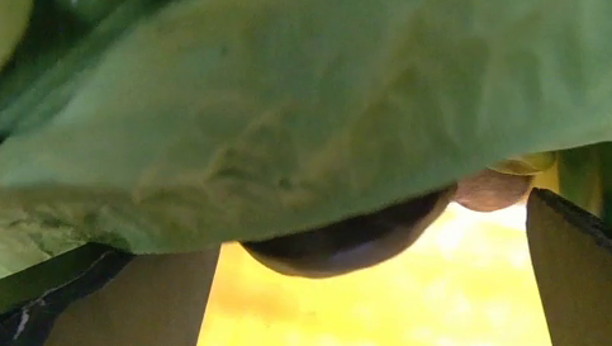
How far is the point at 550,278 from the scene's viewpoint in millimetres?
123

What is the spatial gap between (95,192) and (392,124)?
4.7 cm

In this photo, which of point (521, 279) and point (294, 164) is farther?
point (521, 279)

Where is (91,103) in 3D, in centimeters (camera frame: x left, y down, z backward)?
(3.1, -1.0, -8.4)

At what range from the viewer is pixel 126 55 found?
0.261 ft

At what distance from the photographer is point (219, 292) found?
0.687ft

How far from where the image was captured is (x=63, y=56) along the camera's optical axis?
8.9 cm

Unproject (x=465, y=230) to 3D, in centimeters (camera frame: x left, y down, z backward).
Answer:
(-5.6, 2.0, -18.8)

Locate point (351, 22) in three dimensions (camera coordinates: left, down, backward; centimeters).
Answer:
(-0.6, -2.0, -7.0)

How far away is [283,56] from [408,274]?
13.8cm

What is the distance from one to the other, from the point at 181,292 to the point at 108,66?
60mm

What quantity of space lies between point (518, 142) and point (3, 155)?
0.079 m

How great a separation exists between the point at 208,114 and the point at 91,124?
0.018m

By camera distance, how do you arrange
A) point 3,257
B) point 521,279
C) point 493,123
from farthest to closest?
point 521,279
point 3,257
point 493,123

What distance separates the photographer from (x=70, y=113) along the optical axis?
0.085 metres

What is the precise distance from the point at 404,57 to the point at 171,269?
7.2 centimetres

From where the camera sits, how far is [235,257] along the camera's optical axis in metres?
0.208

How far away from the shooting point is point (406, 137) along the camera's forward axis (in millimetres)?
78

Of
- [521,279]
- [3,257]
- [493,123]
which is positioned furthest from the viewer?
[521,279]

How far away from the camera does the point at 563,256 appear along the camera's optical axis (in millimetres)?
113

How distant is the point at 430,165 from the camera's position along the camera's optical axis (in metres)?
0.079

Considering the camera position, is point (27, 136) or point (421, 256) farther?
point (421, 256)
